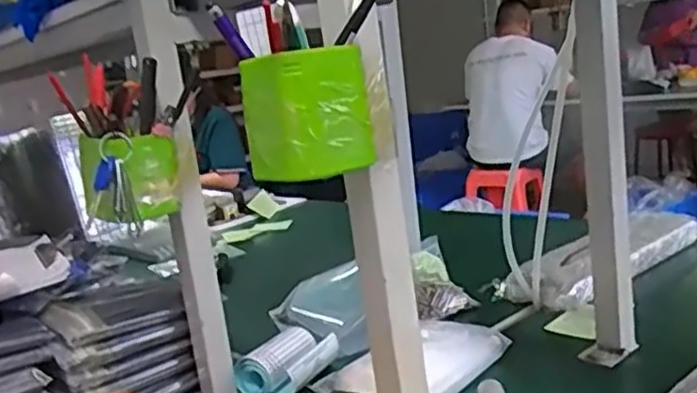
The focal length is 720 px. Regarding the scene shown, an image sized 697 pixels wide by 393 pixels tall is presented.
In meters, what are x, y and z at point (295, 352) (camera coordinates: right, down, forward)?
(-0.062, 0.182, 0.845)

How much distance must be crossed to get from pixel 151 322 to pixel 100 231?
1180mm

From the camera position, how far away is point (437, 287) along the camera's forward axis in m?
0.995

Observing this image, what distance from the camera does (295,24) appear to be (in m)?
0.452

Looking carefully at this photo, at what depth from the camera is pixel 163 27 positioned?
0.762 m

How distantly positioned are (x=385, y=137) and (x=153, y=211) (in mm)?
291

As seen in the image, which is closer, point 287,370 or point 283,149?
point 283,149

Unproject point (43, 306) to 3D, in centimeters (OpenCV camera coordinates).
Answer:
(-32.9, 11.9, 77.8)

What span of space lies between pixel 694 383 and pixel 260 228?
1267 mm

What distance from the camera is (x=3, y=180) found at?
6.589 feet

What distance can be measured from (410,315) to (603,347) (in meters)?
0.341

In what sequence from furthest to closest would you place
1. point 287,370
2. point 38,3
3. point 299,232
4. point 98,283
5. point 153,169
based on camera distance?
point 299,232, point 38,3, point 98,283, point 287,370, point 153,169

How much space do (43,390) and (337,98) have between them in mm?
460

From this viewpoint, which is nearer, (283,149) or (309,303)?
(283,149)

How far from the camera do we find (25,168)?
6.668ft

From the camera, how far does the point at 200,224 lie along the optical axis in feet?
2.522

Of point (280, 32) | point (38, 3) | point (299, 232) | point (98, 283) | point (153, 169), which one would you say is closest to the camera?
point (280, 32)

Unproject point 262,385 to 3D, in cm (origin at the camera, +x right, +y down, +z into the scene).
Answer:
(-9.7, 21.5, 81.9)

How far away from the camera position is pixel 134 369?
779mm

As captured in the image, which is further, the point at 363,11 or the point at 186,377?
the point at 186,377

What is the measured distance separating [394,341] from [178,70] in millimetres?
390

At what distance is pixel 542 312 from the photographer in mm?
949

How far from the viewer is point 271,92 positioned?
0.473 m
